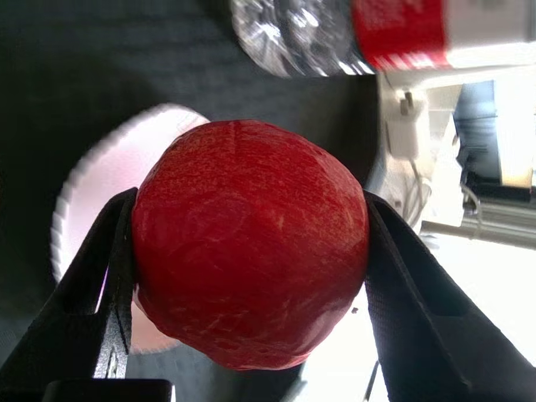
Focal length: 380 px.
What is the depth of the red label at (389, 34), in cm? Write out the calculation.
Real size ≈ 3.2 cm
Opposite edges: (355, 35), (445, 33)
Size in the image = √((445 - 355)² + (35 - 33)²) = 90 px
Depth = focal length × real size / size in the image = 380 × 3.2 / 90 = 13.5 cm
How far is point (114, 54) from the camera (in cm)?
14.7
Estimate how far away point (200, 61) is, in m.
0.18
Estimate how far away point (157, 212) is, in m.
0.09
